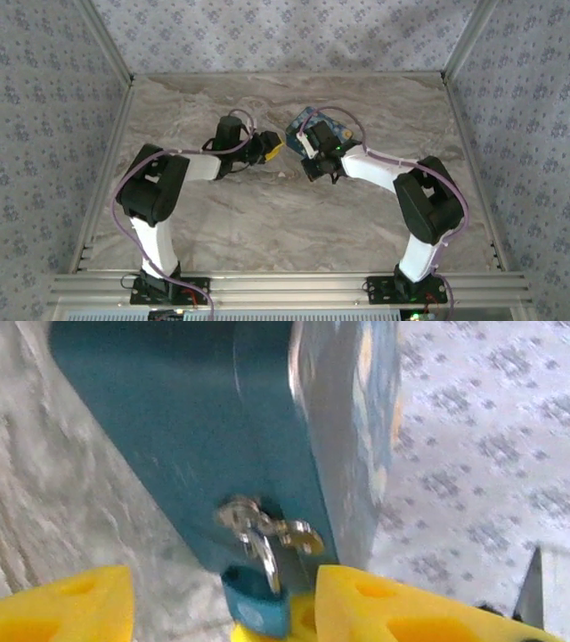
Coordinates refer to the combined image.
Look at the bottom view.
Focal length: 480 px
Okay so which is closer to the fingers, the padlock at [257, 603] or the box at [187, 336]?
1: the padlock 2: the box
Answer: 2
